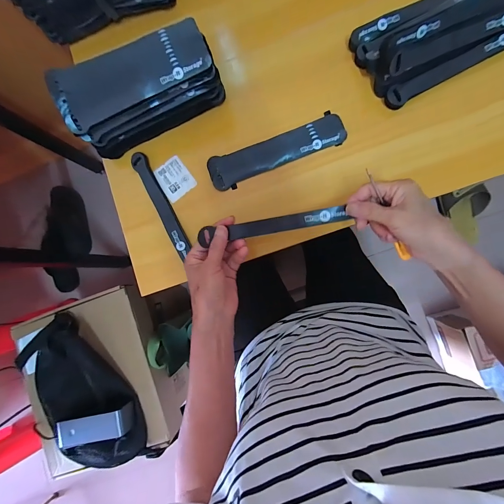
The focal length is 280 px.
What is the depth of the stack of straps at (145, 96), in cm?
39.1
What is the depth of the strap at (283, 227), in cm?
35.2
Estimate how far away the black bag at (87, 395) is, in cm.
53.3
